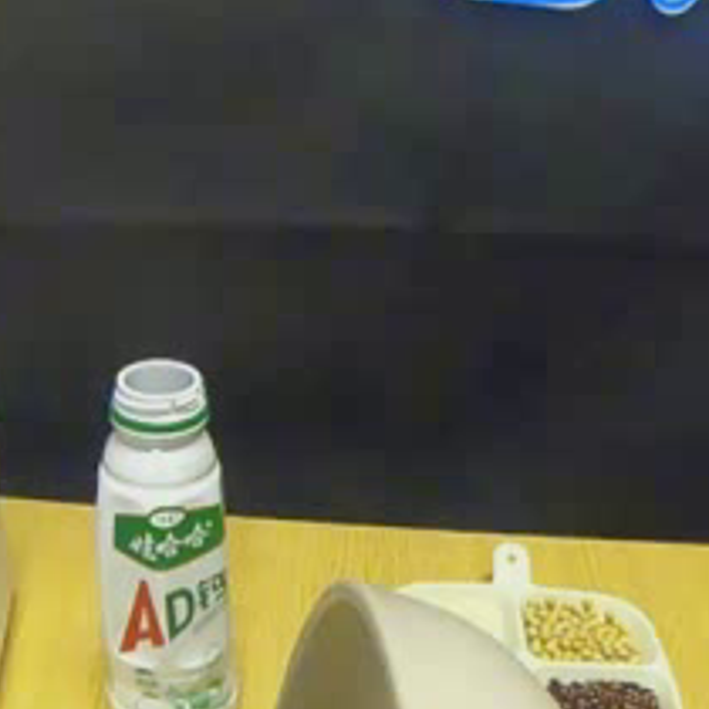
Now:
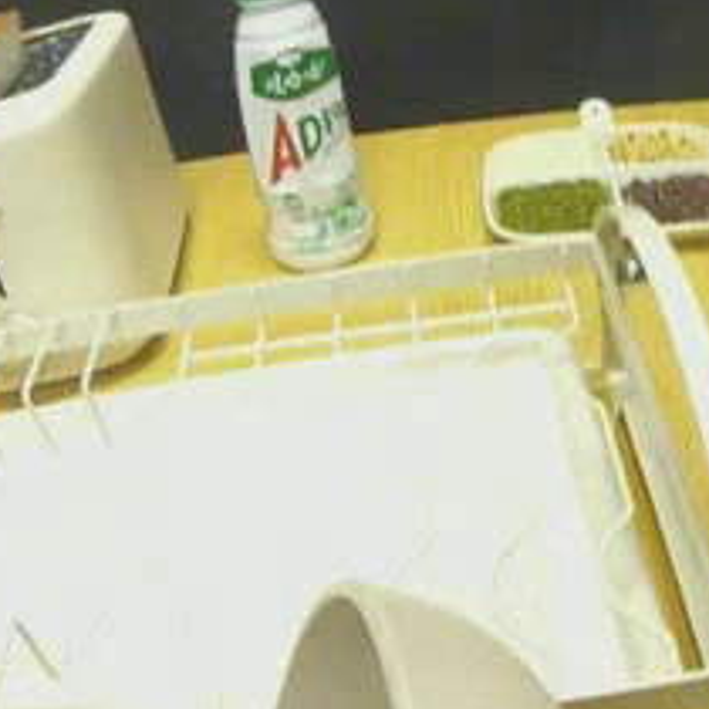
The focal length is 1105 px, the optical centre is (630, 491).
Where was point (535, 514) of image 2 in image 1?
out of view
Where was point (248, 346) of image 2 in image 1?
out of view
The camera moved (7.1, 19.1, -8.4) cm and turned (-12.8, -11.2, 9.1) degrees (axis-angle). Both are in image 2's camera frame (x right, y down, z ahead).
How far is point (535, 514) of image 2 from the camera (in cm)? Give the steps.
Match in image 1: out of view, so can't triangulate
Depth ≈ 41.7 cm
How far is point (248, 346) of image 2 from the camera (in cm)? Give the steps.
Match in image 1: out of view, so can't triangulate
Depth ≈ 53.6 cm
